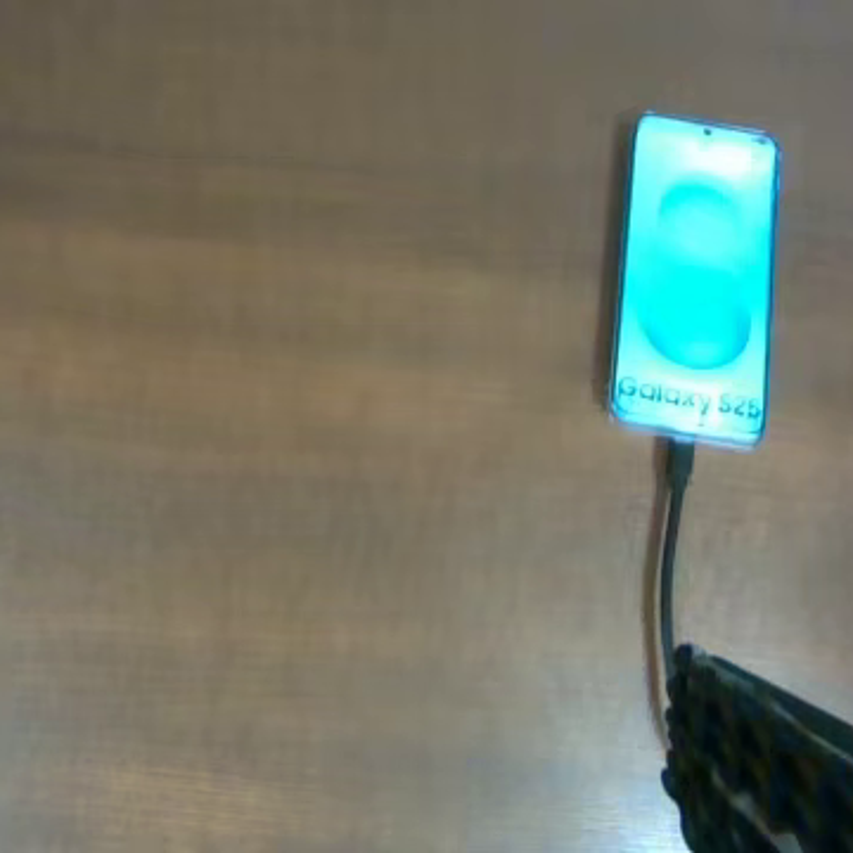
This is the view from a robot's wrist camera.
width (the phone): 2.7 inches
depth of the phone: 13.8 inches
